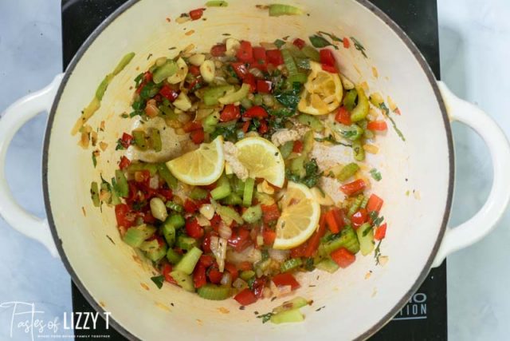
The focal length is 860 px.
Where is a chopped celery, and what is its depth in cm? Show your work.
Location: (360, 106)
Opposite edges: (358, 120), (362, 89)
Apparent span = sqrt((362 - 358)**2 + (120 - 89)**2) = 31 px
Real span ~ 2.3 cm
Depth = focal length * real span / apparent span = 860 * 2.3 / 31 = 63.8 cm
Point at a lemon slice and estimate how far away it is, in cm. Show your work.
Location: (296, 217)
Opposite edges: (288, 248), (304, 185)
Apparent span = sqrt((304 - 288)**2 + (248 - 185)**2) = 65 px
Real span ~ 4.8 cm
Depth = focal length * real span / apparent span = 860 * 4.8 / 65 = 63.5 cm
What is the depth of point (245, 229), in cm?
64.3
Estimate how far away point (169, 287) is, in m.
0.62
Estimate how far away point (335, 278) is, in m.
0.63
